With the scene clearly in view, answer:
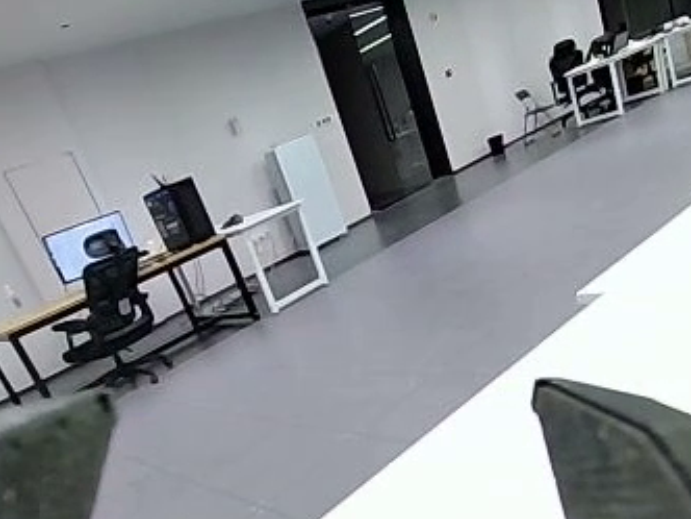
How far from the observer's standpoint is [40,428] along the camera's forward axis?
0.232 ft

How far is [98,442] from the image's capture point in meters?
0.09

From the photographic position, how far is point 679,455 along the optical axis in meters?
0.07

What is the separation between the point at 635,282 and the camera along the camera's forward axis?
85.1 cm

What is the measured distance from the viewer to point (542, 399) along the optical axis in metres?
0.09

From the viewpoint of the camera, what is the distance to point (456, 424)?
0.64 meters

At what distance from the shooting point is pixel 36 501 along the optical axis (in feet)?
0.22
